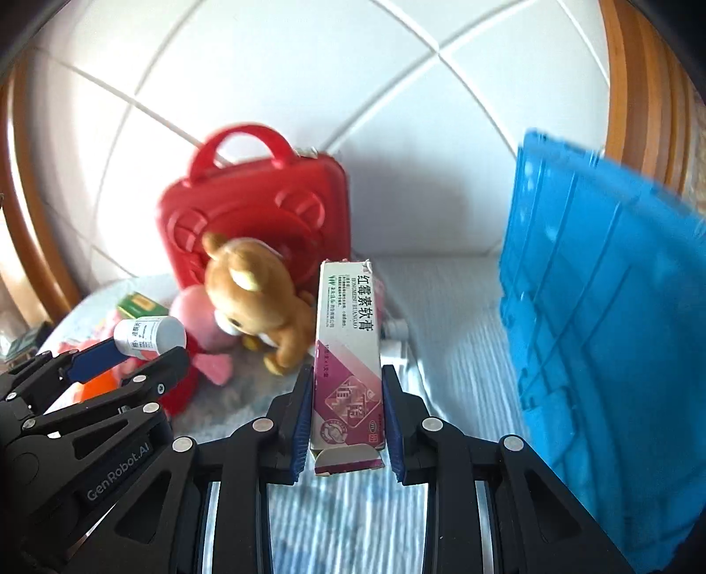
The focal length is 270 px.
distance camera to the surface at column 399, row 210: 0.533 meters.
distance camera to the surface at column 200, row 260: 0.374 meters.
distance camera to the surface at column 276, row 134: 0.339 meters.
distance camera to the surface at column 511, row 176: 0.473 meters.
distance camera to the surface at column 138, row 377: 0.111 meters.
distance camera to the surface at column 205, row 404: 0.326 meters.
